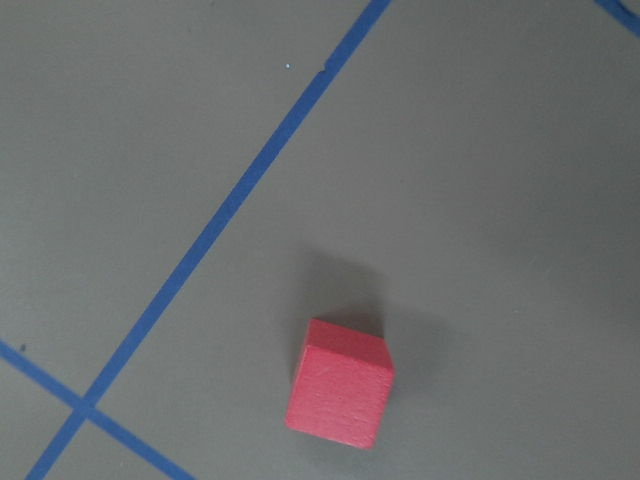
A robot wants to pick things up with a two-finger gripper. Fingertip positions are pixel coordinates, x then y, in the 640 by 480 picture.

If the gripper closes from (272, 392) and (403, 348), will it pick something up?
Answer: Yes

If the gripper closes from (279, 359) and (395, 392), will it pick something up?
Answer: Yes

